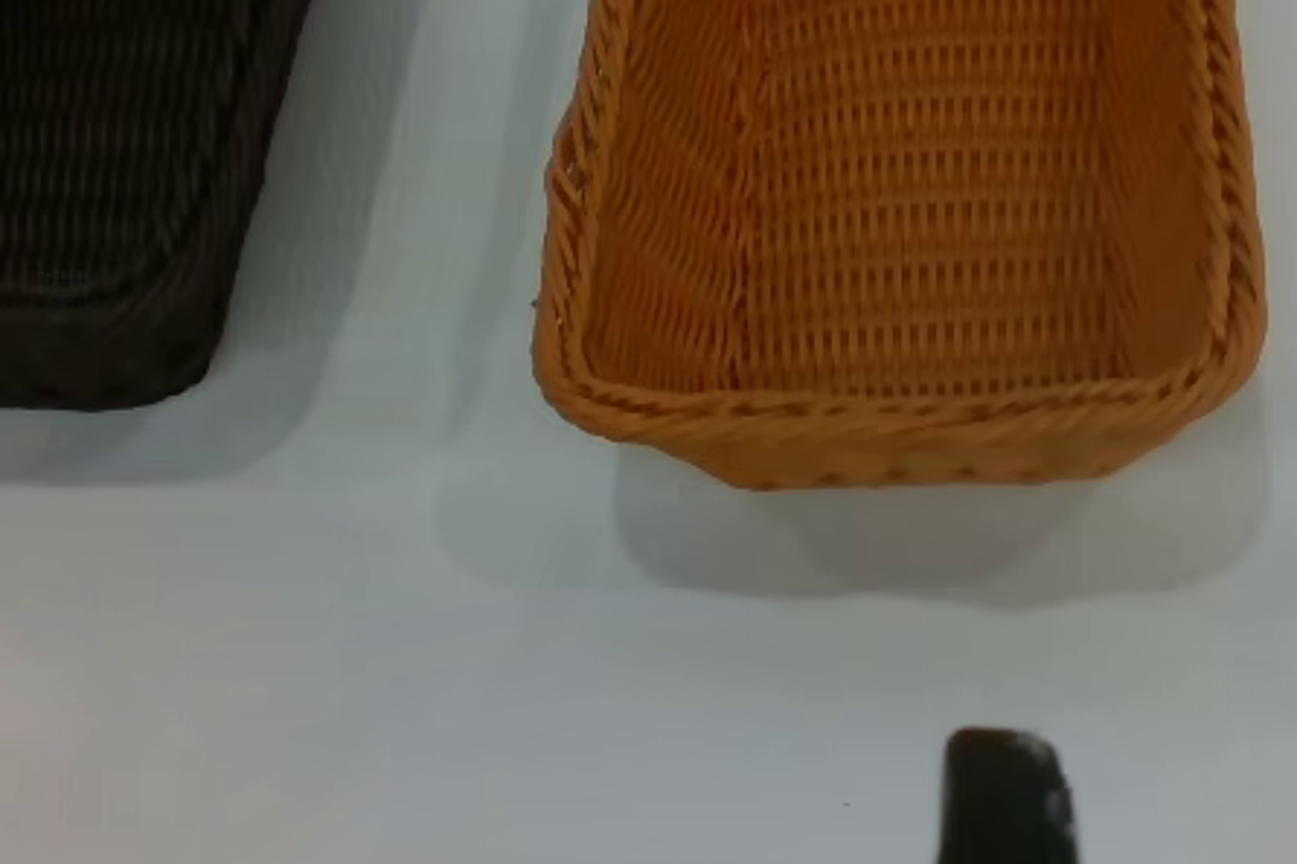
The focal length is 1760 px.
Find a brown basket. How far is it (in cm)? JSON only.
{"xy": [908, 94], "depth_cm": 61.7}
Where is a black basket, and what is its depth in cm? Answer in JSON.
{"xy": [74, 39], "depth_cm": 68.3}
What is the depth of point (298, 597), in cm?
55.5
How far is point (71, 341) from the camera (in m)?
0.57
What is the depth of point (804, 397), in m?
0.47
